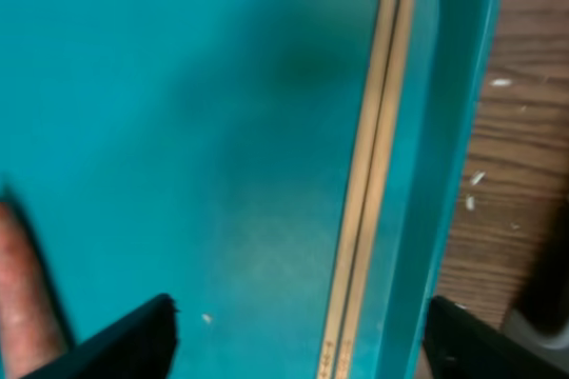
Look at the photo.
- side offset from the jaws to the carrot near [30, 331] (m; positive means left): 0.135
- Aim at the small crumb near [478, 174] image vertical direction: up
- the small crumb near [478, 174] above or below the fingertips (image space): above
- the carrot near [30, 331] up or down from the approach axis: down
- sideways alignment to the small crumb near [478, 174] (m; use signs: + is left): -0.076
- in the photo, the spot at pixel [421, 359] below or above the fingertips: below
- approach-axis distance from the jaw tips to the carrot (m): 0.051
